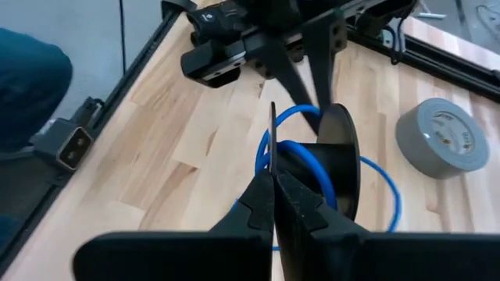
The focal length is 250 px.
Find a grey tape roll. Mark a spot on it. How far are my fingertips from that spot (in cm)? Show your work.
Where the fingertips would meet: pixel (273, 182), depth ≈ 10.9 cm
Grey tape roll: pixel (440, 136), depth ≈ 41.6 cm
Forward = object depth - fingertip depth = 41.6 - 10.9 = 30.7 cm
Right of the fingertips ≈ 30.7 cm
Down from the fingertips ≈ -2.4 cm
Distance = √(forward² + right² + down²) = √(30.7² + 30.7² + (-2.4)²) = 43.5 cm
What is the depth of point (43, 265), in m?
0.259
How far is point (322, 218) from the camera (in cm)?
6.4
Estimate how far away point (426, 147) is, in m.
0.396
